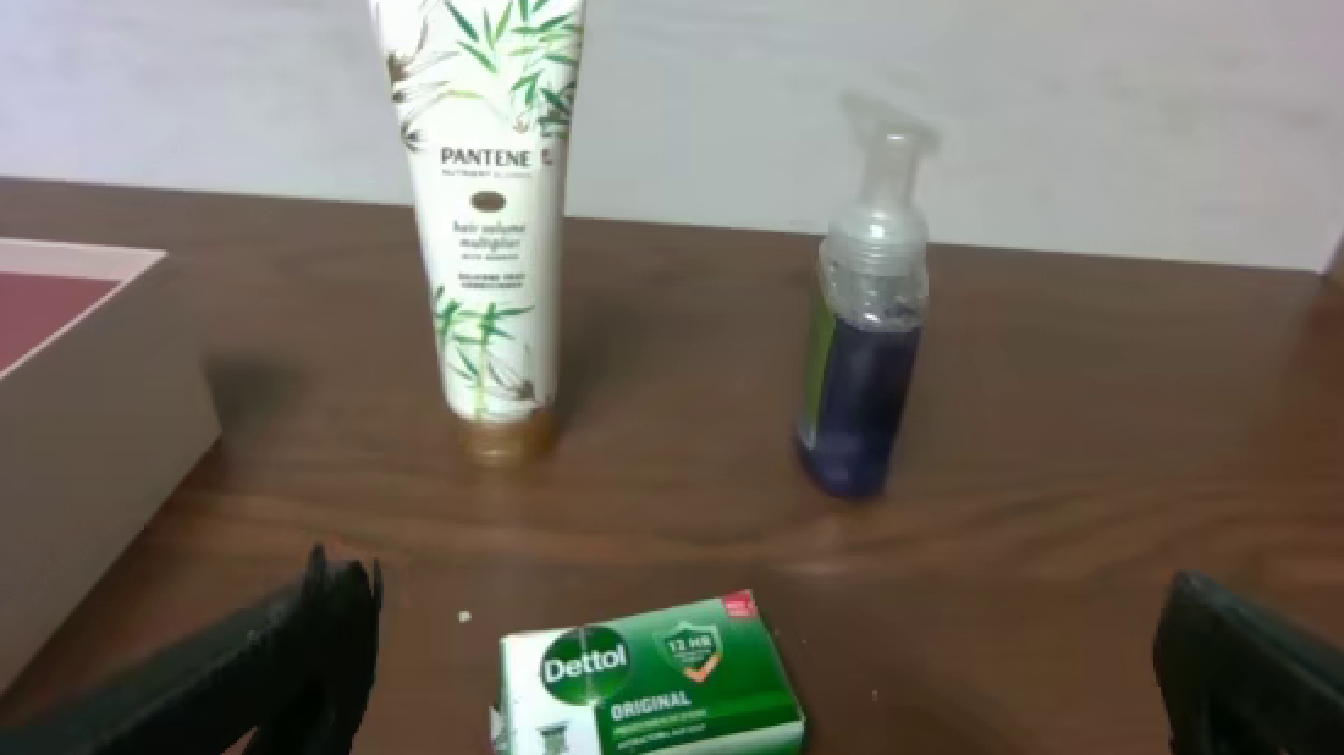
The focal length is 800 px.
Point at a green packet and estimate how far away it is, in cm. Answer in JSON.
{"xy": [648, 697], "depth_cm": 23.3}
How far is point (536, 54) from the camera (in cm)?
28.1
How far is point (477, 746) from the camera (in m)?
0.247
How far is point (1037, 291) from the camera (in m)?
0.573
